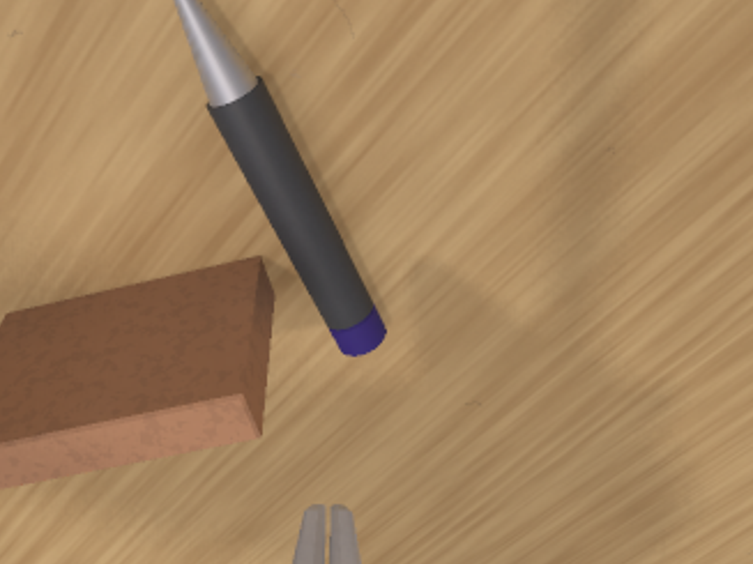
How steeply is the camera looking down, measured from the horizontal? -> 57 deg
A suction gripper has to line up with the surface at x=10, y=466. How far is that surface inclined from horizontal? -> 0 deg
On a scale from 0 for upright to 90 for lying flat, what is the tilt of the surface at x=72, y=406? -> 0 deg
